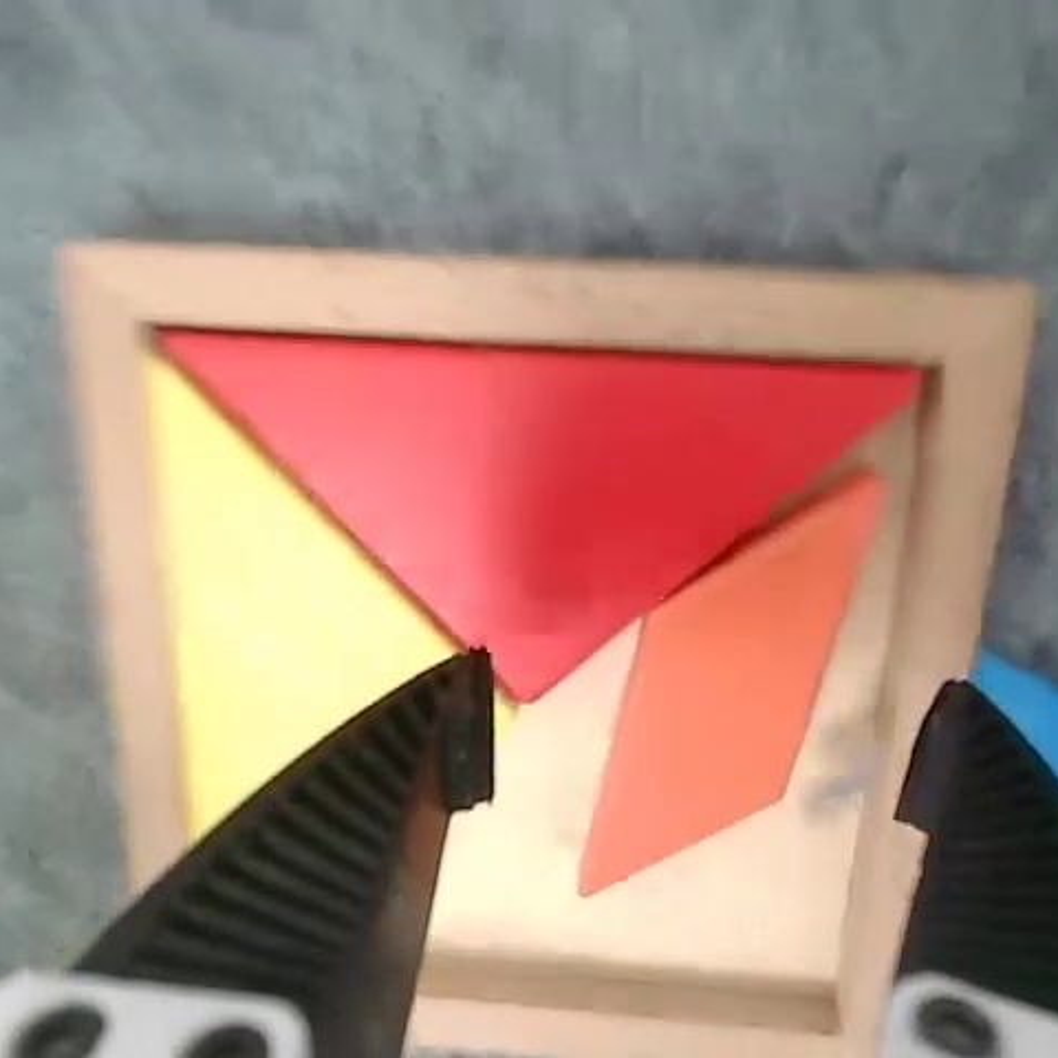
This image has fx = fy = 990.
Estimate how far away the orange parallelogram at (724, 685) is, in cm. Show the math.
Real span ≈ 2.6 cm
Endpoints: (636, 655), (809, 714)
Span in pixels = sqrt((809 - 636)^2 + (714 - 655)^2) = 183 px
Depth = focal length * real span / span in pixels = 990 * 2.6 / 183 = 14.1 cm
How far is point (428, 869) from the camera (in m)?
0.10
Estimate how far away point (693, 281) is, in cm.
12.5
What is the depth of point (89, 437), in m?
0.14
